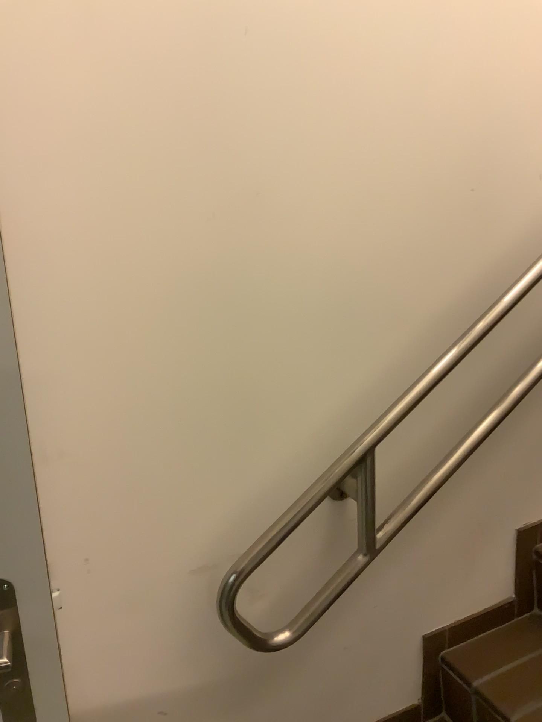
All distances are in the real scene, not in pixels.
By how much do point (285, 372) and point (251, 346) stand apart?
0.27ft

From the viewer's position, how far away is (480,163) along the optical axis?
45.7 inches

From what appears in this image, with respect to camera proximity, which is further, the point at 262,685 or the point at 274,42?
the point at 262,685

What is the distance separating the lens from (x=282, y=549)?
114 centimetres

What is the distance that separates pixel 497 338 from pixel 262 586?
0.69 metres

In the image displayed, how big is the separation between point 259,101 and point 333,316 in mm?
378

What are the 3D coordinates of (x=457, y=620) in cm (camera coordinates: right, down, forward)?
(43, 61, 138)

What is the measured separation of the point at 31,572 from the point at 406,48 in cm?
100

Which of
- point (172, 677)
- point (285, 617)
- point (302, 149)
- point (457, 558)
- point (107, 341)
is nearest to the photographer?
point (107, 341)

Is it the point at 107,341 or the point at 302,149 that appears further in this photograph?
the point at 302,149

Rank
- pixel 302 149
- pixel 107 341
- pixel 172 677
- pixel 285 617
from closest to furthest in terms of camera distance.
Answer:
pixel 107 341 < pixel 302 149 < pixel 172 677 < pixel 285 617

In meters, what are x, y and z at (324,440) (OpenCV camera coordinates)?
(0.10, 0.16, 1.13)

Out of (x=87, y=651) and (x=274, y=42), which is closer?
(x=274, y=42)

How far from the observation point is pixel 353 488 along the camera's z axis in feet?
3.65

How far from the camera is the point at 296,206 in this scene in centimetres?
101

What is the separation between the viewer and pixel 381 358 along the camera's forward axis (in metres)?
1.15

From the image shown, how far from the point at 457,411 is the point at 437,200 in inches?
17.2

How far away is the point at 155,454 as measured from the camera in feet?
3.23

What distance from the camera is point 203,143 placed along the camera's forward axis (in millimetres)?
919

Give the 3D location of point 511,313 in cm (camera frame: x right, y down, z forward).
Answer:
(50, -8, 126)

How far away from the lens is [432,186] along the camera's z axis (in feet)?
3.68

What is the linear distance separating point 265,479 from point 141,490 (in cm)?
23

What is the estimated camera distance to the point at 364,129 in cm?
103
